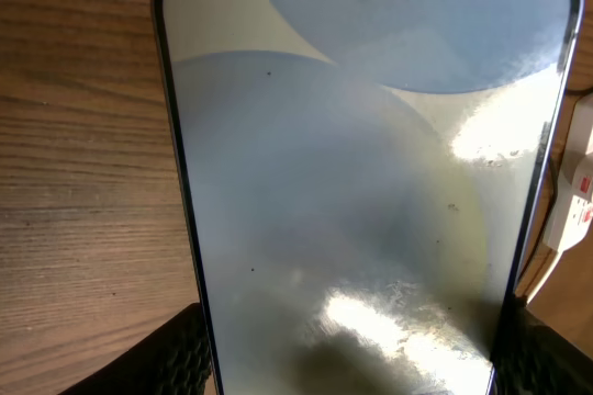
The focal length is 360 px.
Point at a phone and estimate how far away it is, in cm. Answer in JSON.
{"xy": [365, 109], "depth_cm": 6.8}
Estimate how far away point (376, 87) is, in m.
0.066
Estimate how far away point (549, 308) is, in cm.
61.2
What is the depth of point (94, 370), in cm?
26.2
